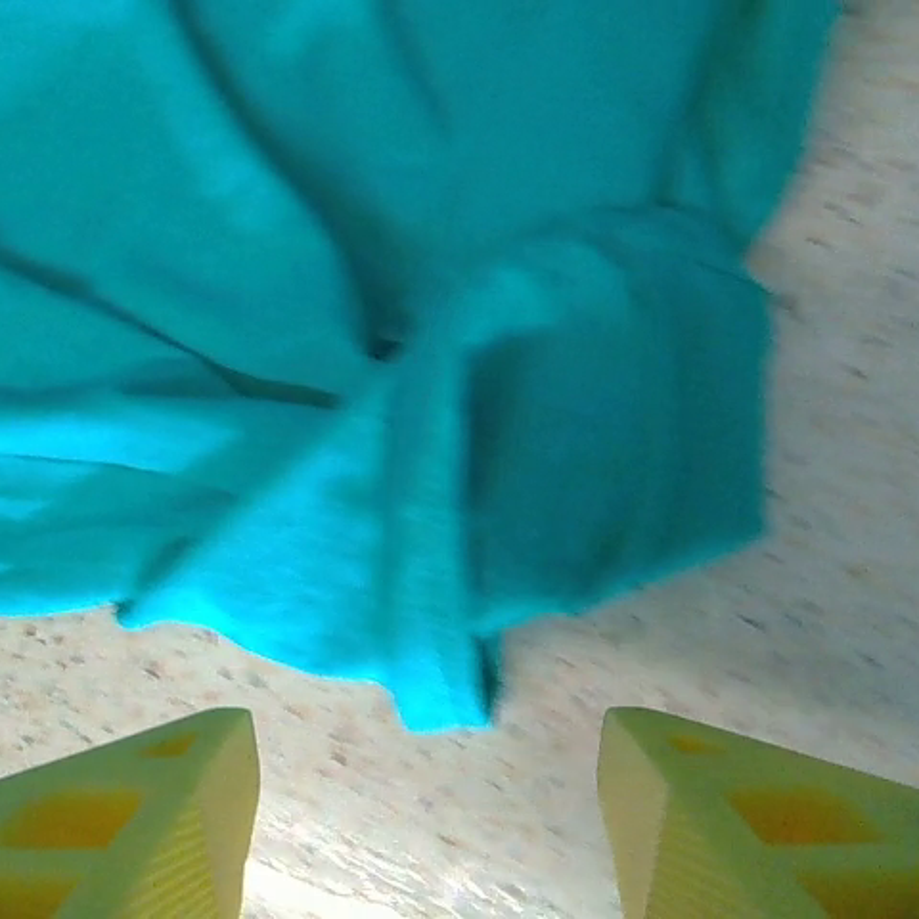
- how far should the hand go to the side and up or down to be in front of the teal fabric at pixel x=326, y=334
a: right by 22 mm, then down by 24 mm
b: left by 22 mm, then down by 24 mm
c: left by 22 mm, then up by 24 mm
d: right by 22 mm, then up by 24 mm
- c
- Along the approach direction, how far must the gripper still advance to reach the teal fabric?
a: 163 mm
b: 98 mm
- b
